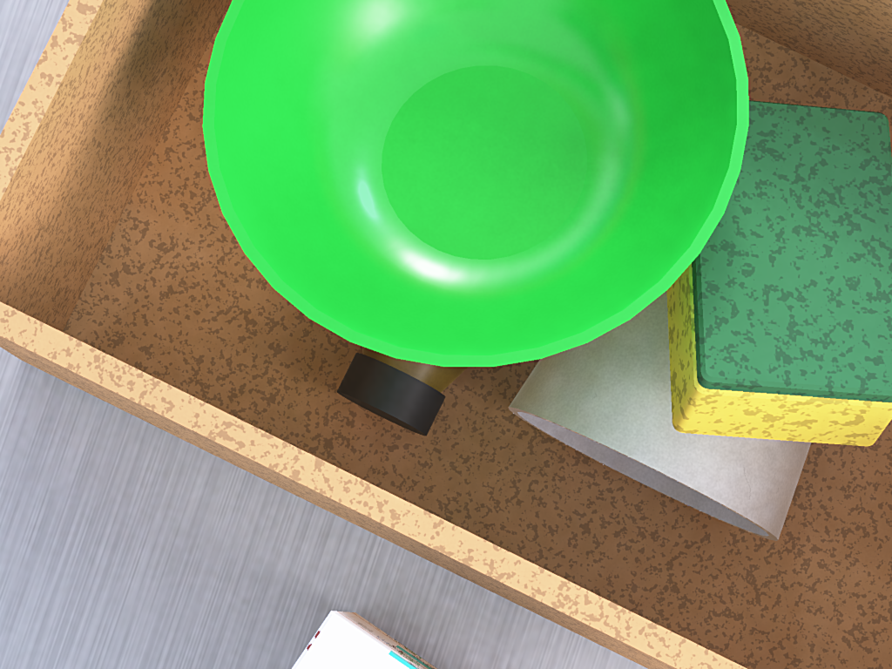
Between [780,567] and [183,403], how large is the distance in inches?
9.42

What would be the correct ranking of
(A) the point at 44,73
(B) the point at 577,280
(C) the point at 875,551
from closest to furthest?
(A) the point at 44,73 < (B) the point at 577,280 < (C) the point at 875,551

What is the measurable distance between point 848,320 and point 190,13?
0.718 feet

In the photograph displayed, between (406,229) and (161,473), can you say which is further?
(161,473)

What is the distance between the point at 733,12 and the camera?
829mm

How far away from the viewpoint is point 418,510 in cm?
65.7

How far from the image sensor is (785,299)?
69.9 cm

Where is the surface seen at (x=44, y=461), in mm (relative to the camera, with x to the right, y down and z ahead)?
(-123, 39, 828)

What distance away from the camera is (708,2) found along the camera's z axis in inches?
27.52

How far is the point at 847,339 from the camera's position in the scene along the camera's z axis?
2.286ft

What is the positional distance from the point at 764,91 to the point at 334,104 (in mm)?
165

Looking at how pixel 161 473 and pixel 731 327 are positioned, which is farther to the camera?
pixel 161 473

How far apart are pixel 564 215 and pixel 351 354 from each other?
0.403ft

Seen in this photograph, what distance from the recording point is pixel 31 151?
0.67 meters

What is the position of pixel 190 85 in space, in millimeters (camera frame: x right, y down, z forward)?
(-80, -77, 837)

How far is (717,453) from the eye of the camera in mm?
743

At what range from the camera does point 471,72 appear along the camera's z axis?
2.437ft

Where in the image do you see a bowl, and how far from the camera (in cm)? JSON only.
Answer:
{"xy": [474, 162], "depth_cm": 73.5}
